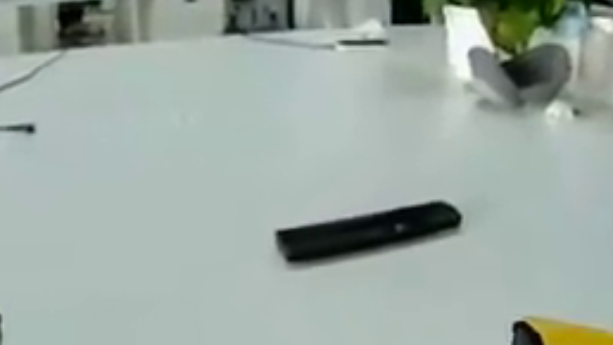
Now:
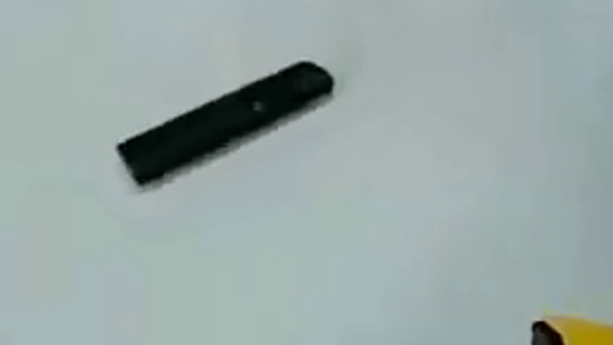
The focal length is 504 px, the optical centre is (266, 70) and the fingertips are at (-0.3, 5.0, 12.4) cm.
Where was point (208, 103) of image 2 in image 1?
[358, 217]
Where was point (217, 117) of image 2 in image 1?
[363, 228]
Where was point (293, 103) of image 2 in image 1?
[426, 229]
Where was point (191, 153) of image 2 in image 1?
[337, 249]
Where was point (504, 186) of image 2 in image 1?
[589, 314]
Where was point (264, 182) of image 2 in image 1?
[394, 282]
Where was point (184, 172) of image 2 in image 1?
[330, 262]
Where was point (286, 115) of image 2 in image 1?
[420, 237]
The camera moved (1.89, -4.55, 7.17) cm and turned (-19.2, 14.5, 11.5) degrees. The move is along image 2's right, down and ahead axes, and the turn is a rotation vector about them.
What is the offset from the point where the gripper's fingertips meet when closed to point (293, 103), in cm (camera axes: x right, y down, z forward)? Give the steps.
In image 1: (426, 229)
Lens distortion: too large to triangulate
Estimated depth ≈ 33.4 cm
Right of the camera = (x - centre x) × depth / focal length = (293 - 266) × 33.4 / 504 = 1.8 cm
Down from the camera = (y - centre y) × depth / focal length = (103 - 70) × 33.4 / 504 = 2.2 cm
Offset = (right, down, depth) - fingertips = (1.8, 2.2, 33.4) - (-0.3, 5.0, 12.4) = (2.1, -2.8, 21.0) cm
Between the fingers? no
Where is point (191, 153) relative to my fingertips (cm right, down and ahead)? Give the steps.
In image 1: (337, 249)
Lens distortion: too large to triangulate
Estimated depth ≈ 30.3 cm
Right of the camera = (x - centre x) × depth / focal length = (191 - 266) × 30.3 / 504 = -4.5 cm
Down from the camera = (y - centre y) × depth / focal length = (153 - 70) × 30.3 / 504 = 5.0 cm
Offset = (right, down, depth) - fingertips = (-4.5, 5.0, 30.3) - (-0.3, 5.0, 12.4) = (-4.2, 0.0, 17.9) cm
Between the fingers? no
